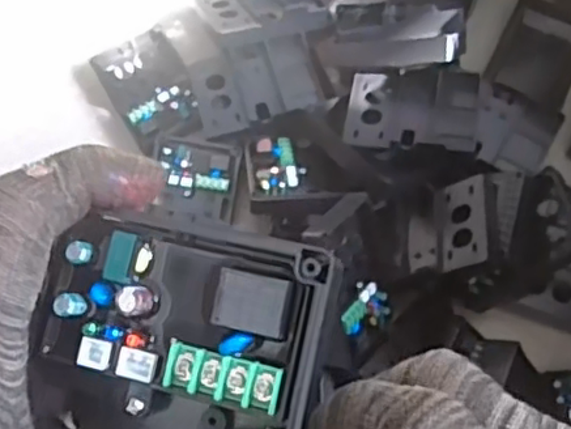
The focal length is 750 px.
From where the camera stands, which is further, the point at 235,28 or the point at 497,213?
the point at 235,28

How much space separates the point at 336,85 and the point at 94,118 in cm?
25.7

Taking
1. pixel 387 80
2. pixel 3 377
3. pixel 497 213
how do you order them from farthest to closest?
pixel 387 80 → pixel 497 213 → pixel 3 377

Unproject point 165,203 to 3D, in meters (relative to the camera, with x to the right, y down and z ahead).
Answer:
(-0.120, -0.011, 0.750)

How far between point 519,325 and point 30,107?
0.543 meters

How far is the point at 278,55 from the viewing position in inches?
29.58

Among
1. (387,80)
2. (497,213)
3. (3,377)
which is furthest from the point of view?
(387,80)

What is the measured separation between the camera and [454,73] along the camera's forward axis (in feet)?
2.401

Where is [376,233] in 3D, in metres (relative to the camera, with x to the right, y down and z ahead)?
(0.087, 0.018, 0.721)

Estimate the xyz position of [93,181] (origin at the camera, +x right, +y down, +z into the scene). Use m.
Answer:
(-0.053, -0.009, 0.206)

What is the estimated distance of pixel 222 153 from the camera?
0.737 metres

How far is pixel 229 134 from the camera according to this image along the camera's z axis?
74.4 centimetres

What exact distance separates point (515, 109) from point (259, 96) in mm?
252

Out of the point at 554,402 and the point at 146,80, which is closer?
the point at 554,402

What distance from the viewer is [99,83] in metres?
0.793

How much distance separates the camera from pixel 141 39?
2.614ft

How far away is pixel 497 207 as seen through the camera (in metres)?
0.657

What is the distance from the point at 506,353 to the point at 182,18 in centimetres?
48.5

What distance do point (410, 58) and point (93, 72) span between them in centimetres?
33.3

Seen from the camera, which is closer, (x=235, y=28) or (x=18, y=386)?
(x=18, y=386)

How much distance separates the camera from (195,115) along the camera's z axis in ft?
2.478

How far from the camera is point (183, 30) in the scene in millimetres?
824

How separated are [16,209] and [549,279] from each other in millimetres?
558
